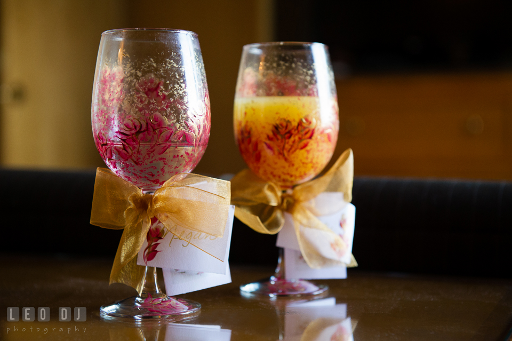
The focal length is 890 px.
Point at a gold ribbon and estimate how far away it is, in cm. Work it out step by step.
Pixel: (159, 205)
Opposite edges: (92, 223), (229, 193)
Size in pixels = √((229 - 92)² + (223 - 193)²) = 140 px
Actual size ≈ 10.0 cm
Distance from the camera = focal length × actual size / size in pixels = 890 × 10.0 / 140 = 63.6 cm
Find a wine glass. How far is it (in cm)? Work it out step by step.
Pixel: (151, 128)
Opposite edges: (147, 28), (151, 316)
Size in pixels = √((151 - 147)² + (316 - 28)²) = 288 px
Actual size ≈ 20.1 cm
Distance from the camera = focal length × actual size / size in pixels = 890 × 20.1 / 288 = 62.1 cm
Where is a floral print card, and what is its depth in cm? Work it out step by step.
Pixel: (185, 251)
Opposite edges: (140, 249), (229, 248)
Size in pixels = √((229 - 140)² + (249 - 248)²) = 89 px
Actual size ≈ 6.3 cm
Distance from the camera = focal length × actual size / size in pixels = 890 × 6.3 / 89 = 63.0 cm
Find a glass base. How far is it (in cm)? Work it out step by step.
Pixel: (152, 308)
Opposite edges: (100, 309), (200, 308)
Size in pixels = √((200 - 100)² + (309 - 308)²) = 100 px
Actual size ≈ 7.1 cm
Distance from the camera = focal length × actual size / size in pixels = 890 × 7.1 / 100 = 63.2 cm
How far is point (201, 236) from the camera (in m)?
0.634
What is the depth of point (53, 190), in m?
0.905
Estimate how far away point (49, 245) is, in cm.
89.7
